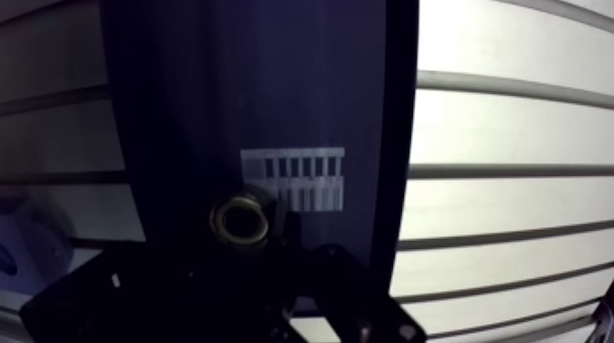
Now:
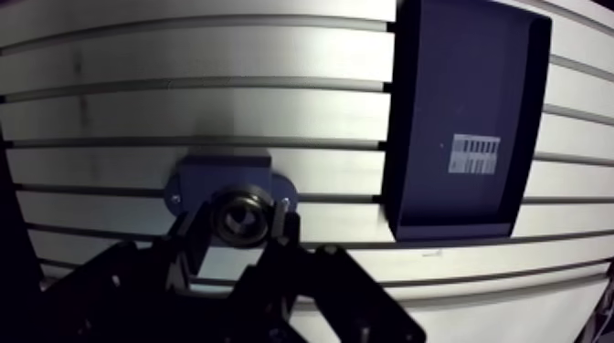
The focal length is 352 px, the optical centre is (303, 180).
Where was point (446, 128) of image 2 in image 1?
[225, 139]
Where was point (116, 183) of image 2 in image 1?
out of view
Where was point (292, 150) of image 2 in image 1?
[46, 186]
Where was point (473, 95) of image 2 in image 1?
[265, 75]
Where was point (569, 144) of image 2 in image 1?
[517, 145]
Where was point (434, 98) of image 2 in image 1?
[187, 93]
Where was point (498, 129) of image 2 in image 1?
[336, 131]
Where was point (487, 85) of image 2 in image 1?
[294, 51]
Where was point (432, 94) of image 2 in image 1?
[183, 87]
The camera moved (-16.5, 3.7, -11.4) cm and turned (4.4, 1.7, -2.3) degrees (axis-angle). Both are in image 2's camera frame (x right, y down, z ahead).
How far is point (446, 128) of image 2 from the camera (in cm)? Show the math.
Same point in image 1: (225, 139)
Lens distortion: too large to triangulate
Depth ≈ 27.9 cm
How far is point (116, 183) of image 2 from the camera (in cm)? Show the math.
Same point in image 1: out of view, so can't triangulate
Depth ≈ 29.8 cm
